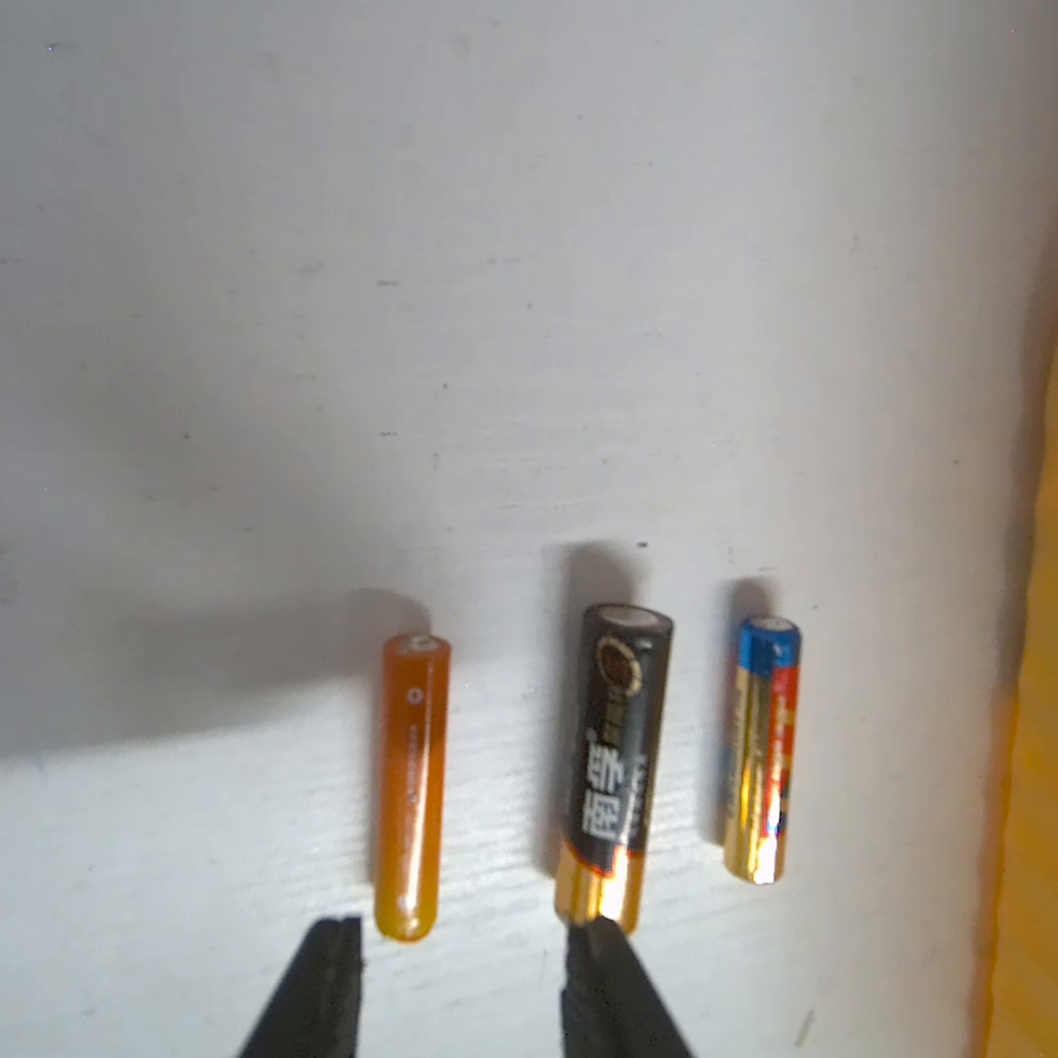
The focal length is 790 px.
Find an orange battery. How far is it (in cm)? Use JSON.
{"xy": [410, 787], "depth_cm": 11.8}
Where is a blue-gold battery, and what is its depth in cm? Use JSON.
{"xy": [764, 750], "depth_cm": 13.1}
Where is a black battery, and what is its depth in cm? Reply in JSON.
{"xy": [616, 763], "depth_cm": 12.0}
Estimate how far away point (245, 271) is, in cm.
10.8
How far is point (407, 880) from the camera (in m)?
0.120
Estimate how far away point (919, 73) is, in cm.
12.4
